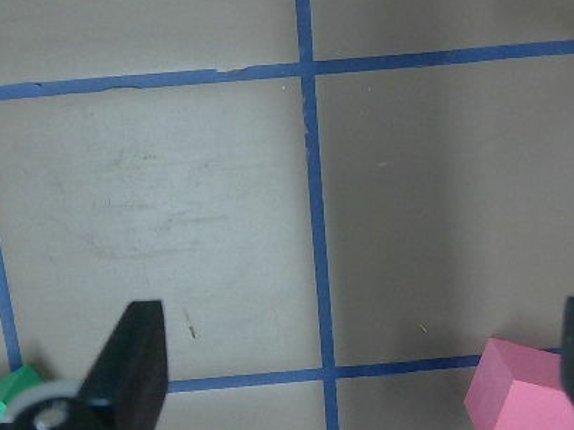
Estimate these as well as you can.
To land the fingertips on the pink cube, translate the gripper 12.9 cm right, 21.0 cm down and 26.9 cm forward.
